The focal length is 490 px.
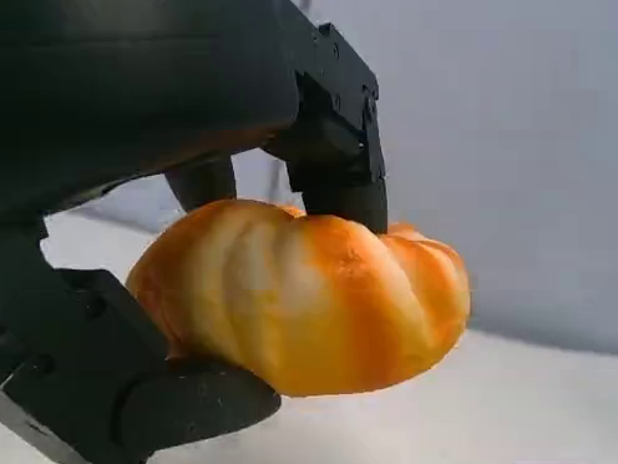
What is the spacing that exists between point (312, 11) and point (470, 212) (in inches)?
8.12

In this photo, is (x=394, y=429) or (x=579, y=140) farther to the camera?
(x=579, y=140)

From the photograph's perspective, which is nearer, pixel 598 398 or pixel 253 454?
pixel 253 454

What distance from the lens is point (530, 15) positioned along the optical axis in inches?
14.22

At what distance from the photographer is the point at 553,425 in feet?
1.062

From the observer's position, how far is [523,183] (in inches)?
15.45

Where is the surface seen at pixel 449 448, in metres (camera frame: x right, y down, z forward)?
(0.081, 0.126, 0.278)

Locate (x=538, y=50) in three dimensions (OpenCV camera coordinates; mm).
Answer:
(169, -134, 366)

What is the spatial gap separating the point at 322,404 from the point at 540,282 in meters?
0.231

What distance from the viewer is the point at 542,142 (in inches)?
15.02

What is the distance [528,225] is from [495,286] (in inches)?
2.30

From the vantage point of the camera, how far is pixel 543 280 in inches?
16.12

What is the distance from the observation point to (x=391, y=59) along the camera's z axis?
39.1 centimetres

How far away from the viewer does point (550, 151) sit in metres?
0.382

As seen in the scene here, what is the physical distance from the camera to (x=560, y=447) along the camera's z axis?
0.303 m

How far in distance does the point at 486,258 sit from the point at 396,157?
11.4cm
